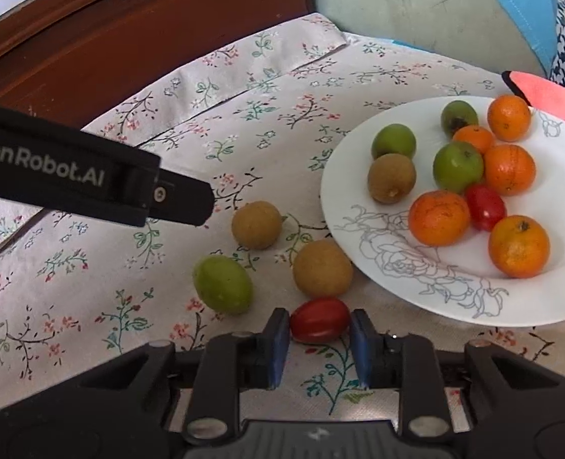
From the camera, how far is pixel <425, 381>?

70 millimeters

what is distance of pixel <318, 91> to the camera

339 millimeters

Please compare pixel <406, 44> and pixel <312, 284> and say which is nearer to the camera.

Pixel <312, 284>

From where the camera stands, is pixel <373, 289> or pixel <126, 126> closer?

Pixel <373, 289>

